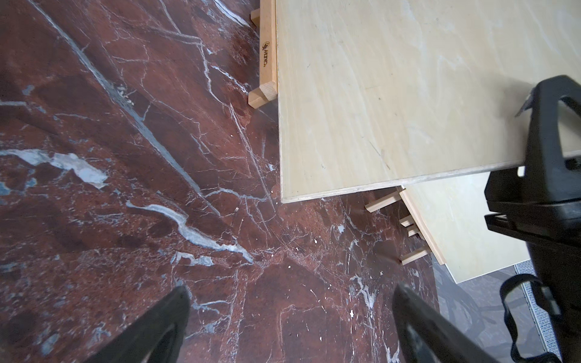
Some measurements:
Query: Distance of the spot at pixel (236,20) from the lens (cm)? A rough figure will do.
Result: Maybe 31 centimeters.
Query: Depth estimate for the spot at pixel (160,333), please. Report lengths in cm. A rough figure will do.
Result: Somewhere near 8 centimeters.
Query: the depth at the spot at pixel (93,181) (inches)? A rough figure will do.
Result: Approximately 6 inches.
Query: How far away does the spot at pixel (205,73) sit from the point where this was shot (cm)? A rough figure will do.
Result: About 24 centimeters.
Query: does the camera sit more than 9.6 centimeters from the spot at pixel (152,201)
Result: Yes.
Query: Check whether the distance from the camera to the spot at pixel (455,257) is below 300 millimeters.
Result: No.
